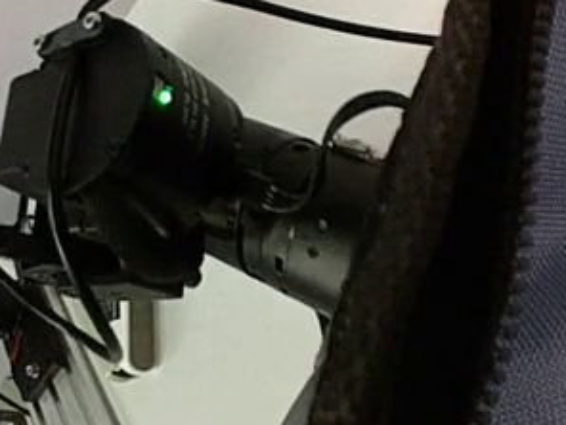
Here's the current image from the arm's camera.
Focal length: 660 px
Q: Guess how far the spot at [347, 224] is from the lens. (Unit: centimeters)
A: Approx. 20.3 cm
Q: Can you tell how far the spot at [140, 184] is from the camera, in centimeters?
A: Approx. 18.4 cm
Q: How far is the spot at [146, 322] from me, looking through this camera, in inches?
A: Approx. 19.7 in
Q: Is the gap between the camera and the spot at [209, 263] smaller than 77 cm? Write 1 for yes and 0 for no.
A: 1
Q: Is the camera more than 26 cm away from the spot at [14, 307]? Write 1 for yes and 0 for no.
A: 1
